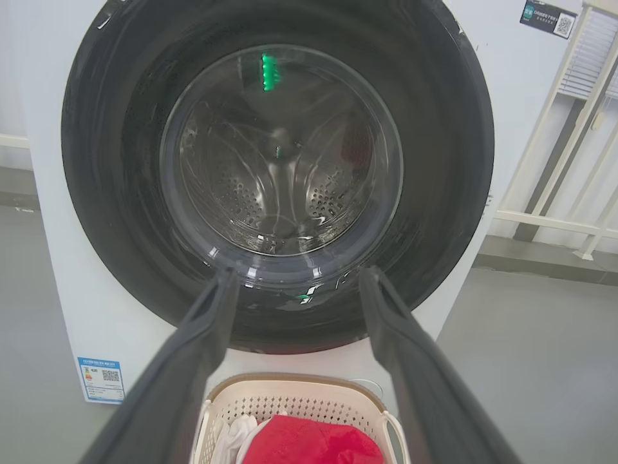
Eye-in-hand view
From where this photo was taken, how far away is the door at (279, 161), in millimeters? 441 millimeters
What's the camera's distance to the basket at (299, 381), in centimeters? 54.0 centimeters
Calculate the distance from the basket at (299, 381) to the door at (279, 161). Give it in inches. 14.8 inches
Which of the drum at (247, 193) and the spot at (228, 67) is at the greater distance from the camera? the drum at (247, 193)
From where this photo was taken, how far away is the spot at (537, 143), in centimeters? 154.5 centimeters
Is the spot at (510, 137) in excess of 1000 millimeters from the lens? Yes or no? no
